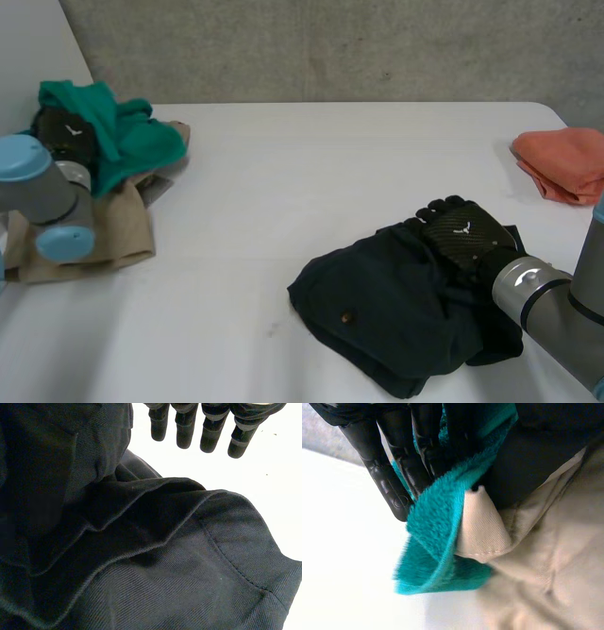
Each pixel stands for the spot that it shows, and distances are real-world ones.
Operator: how far between the point at [373, 533] and the point at [370, 620]
Robot: 0.181 metres.
Operator: Is the point at [370, 620] farther from the camera than the point at [336, 498]? Reply YES or NO.
Robot: NO.
Operator: Check the photo: how much farther is the point at [331, 428] than the point at [385, 579]?
Robot: 0.094 metres.
Operator: distance camera the point at [371, 530]
Robot: 0.427 metres.
Operator: If you stretched a string from the point at [385, 579] straight to the point at [336, 498], how long would it be?
Robot: 0.248 metres.
Operator: Tell me how far into the scene the point at [373, 533] sits, measured from the camera.
Robot: 0.424 metres.
Operator: Range to the point at [330, 504]?
Robot: 0.442 metres.
